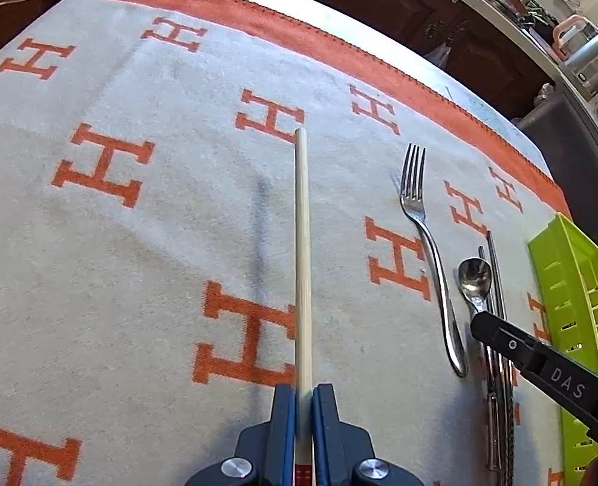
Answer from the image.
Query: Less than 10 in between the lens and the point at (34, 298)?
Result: Yes
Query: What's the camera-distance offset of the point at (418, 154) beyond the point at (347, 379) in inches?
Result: 5.1 in behind.
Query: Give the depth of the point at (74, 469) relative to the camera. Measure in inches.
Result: It's 3.9 in away.
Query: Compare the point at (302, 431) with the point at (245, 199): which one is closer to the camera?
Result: The point at (302, 431) is closest.
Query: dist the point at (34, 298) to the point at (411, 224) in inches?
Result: The distance is about 8.8 in.
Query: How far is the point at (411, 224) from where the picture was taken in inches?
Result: Its depth is about 9.6 in.
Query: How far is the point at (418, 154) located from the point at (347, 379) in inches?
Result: The distance is about 8.1 in.
